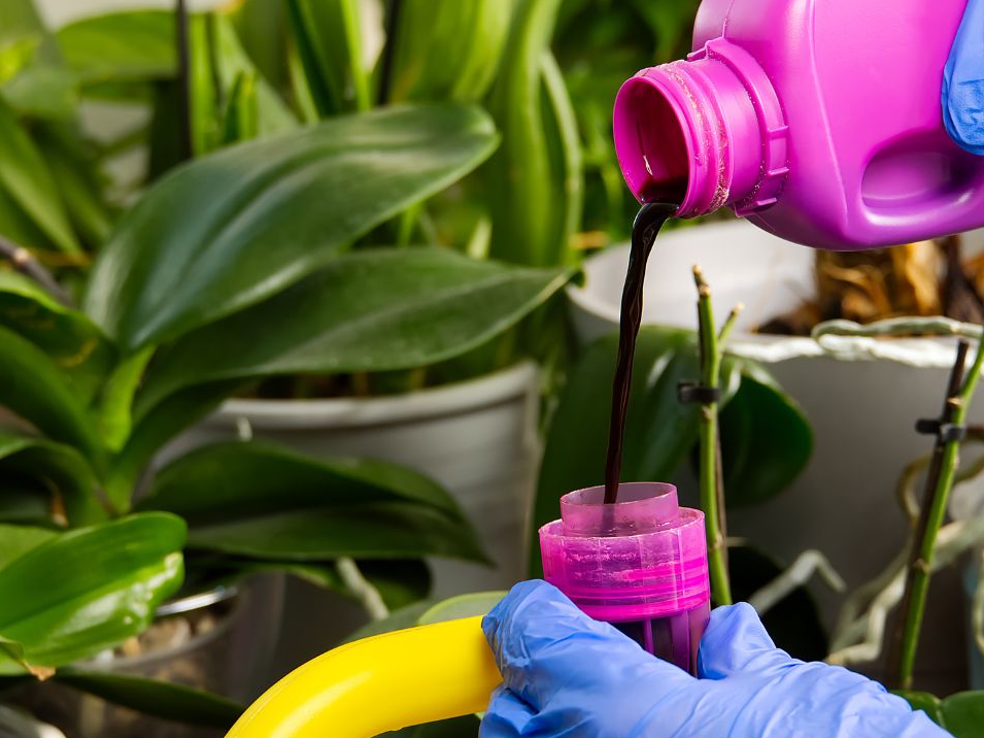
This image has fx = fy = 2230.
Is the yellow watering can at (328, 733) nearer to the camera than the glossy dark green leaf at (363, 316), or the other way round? the yellow watering can
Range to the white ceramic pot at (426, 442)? approx. 100.0 cm
